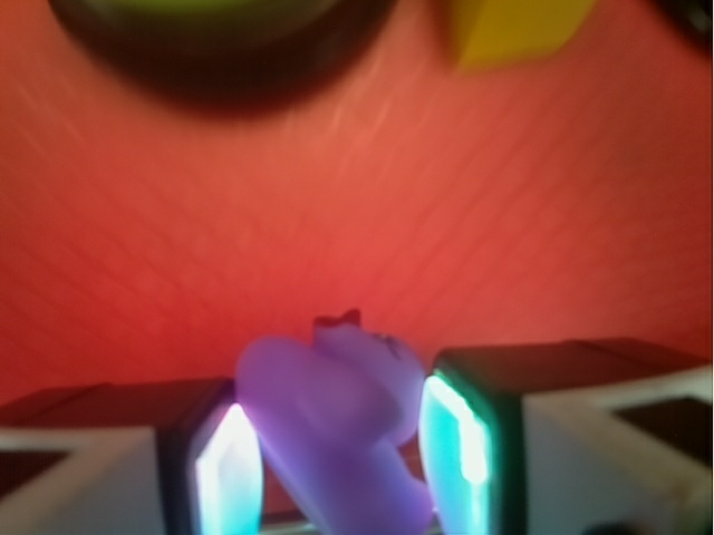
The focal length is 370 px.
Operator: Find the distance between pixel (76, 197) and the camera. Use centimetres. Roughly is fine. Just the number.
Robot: 9
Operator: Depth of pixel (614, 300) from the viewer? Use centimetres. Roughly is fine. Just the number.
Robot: 11
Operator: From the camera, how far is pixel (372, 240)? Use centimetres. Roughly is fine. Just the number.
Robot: 10
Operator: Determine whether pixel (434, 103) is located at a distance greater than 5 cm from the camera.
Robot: Yes.
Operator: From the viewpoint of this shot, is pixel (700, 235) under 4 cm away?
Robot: No.
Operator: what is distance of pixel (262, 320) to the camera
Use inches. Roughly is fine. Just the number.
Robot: 4
